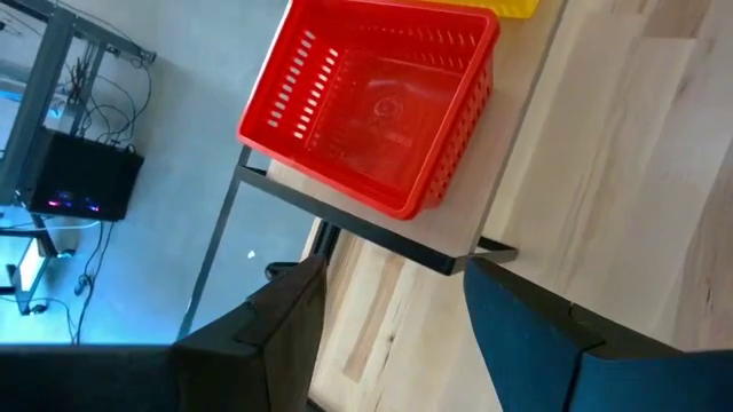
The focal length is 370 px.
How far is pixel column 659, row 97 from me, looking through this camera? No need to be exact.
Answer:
31 cm
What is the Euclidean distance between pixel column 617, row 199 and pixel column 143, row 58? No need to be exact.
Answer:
307 cm
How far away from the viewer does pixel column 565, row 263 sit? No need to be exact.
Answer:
33 cm
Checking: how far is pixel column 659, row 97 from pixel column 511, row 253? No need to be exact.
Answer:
18 cm
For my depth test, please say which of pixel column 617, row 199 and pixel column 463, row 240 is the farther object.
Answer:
pixel column 617, row 199
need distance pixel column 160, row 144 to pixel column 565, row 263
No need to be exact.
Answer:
253 cm
